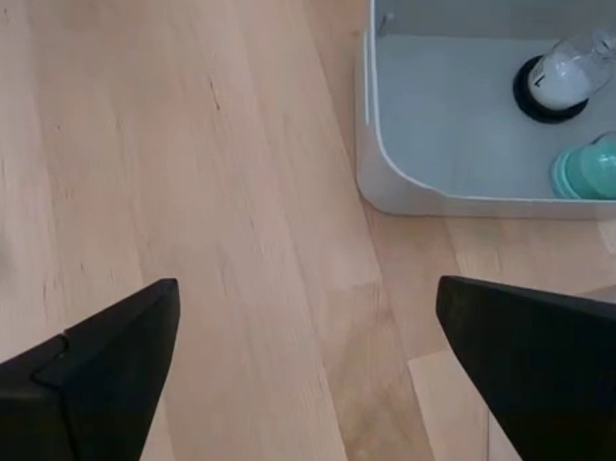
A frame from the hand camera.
The teal-capped hourglass seen at [605, 170] — how far ahead of the fingertips along the approach axis? Use a full sentence.
The forward offset of the teal-capped hourglass seen at [605, 170] from the gripper's fingertips along the tool axis is 14.3 cm.
L/R offset to the teal-capped hourglass seen at [605, 170] from the tips? Use a full sentence.
The lateral shift required before the jaws line up with the teal-capped hourglass seen at [605, 170] is 17.6 cm to the right.
